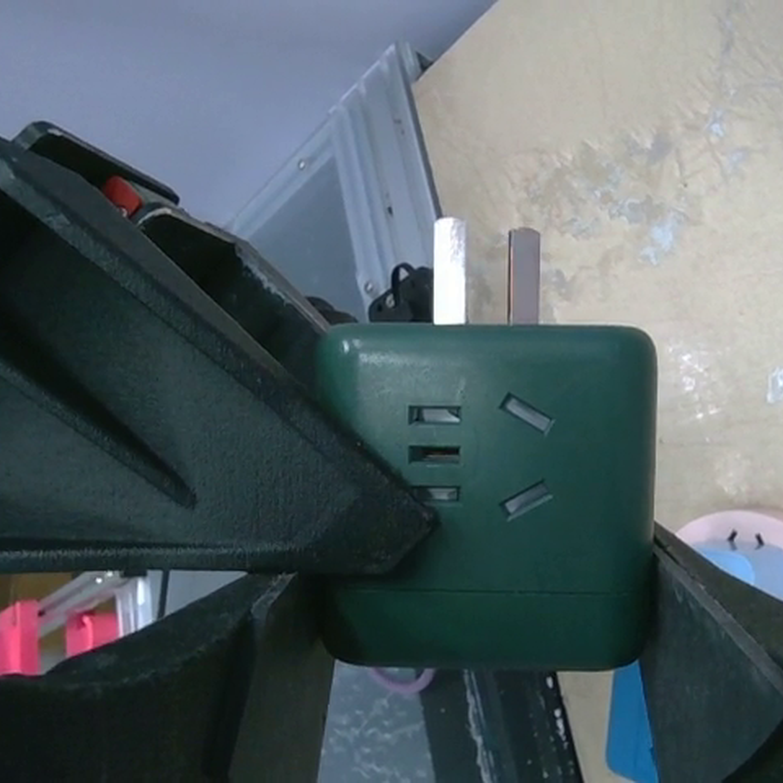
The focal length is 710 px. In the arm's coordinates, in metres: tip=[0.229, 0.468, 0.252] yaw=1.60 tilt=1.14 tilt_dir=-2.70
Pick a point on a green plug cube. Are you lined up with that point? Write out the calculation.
Green plug cube: pixel (506, 411)
Spot straight below the gripper: (488, 526)
Gap right in the image ≈ 0.032 m
Gap up in the image ≈ 0.017 m
Image right, in the arm's axes = (cos(yaw), sin(yaw)) = (cos(1.60), sin(1.60)) = (-0.029, 1.000)
Image up, in the arm's axes = (-sin(yaw), cos(yaw)) = (-1.000, -0.029)
Move = gap right × image right + gap up × image up = 0.032 × (-0.029, 1.000) + 0.017 × (-1.000, -0.029) = (-0.018, 0.032) m
Goal = tip + move = (0.229, 0.468) + (-0.018, 0.032) = (0.211, 0.500) m
Distance to move = √((-0.018)² + 0.032²) = 0.037 m
Lined up (within 0.02 m)? 0.037 ≥ 0.02, so no
